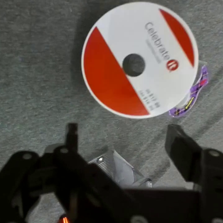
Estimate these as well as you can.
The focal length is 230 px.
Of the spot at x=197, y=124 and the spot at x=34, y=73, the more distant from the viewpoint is the spot at x=197, y=124.
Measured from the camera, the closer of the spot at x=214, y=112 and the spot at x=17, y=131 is the spot at x=17, y=131.
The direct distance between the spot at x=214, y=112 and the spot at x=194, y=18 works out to 21.5 cm.
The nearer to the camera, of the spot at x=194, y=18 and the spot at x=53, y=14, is the spot at x=53, y=14.
